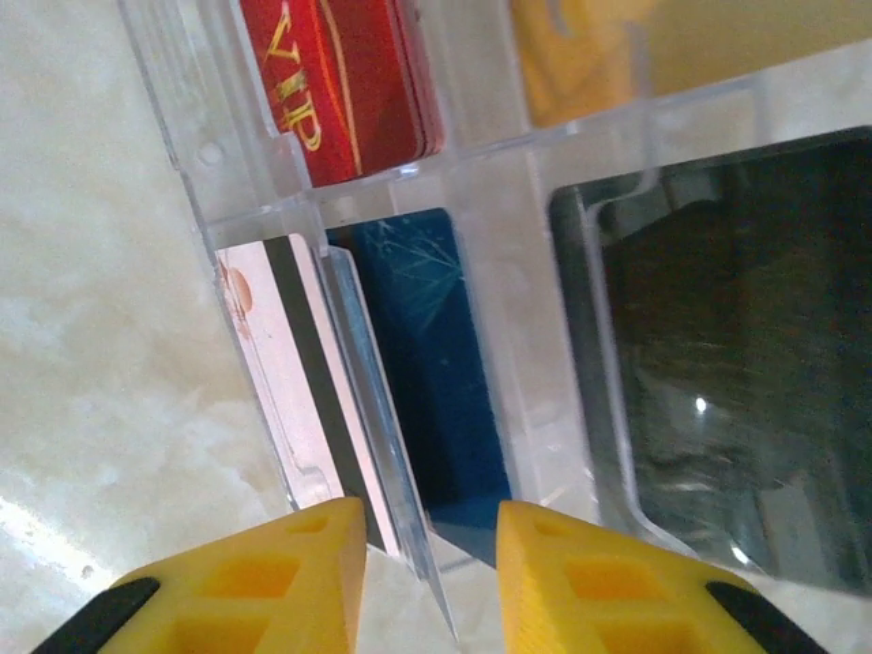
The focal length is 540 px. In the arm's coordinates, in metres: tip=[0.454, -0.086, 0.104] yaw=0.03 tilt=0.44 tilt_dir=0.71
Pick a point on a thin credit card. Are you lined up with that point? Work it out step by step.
Thin credit card: pixel (344, 82)
Spot straight below the gripper: (391, 467)
Gap right in the picture: about -0.009 m
Gap up in the picture: about 0.078 m
Picture right, in the arm's axes = (cos(yaw), sin(yaw)) = (cos(0.03), sin(0.03)) = (1.000, 0.030)
Picture up, in the arm's axes = (-sin(yaw), cos(yaw)) = (-0.030, 1.000)
Move = gap right * picture right + gap up * picture up = -0.009 * (1.000, 0.030) + 0.078 * (-0.030, 1.000) = (-0.011, 0.078) m
Target = tip + move = (0.454, -0.086) + (-0.011, 0.078) = (0.443, -0.008) m
Distance to move = sqrt((-0.011)^2 + 0.078^2) = 0.079 m
Lined up (within 0.02 m)? 0.079 >= 0.02, so no
